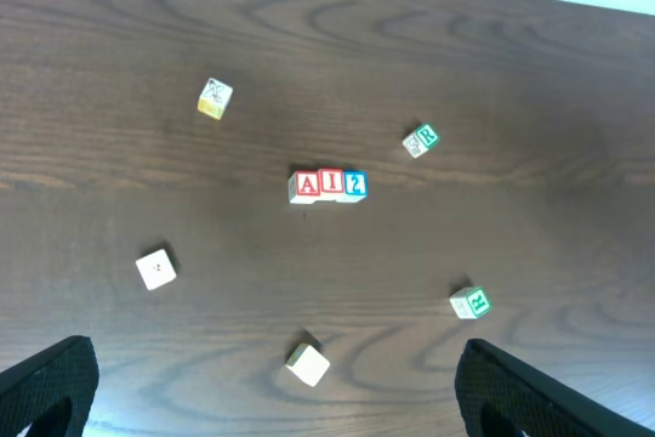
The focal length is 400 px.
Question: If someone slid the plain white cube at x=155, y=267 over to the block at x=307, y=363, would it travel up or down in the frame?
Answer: down

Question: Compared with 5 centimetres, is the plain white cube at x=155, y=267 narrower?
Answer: yes

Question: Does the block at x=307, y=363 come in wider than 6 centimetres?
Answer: no

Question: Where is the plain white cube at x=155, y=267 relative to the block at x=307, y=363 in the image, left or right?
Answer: left

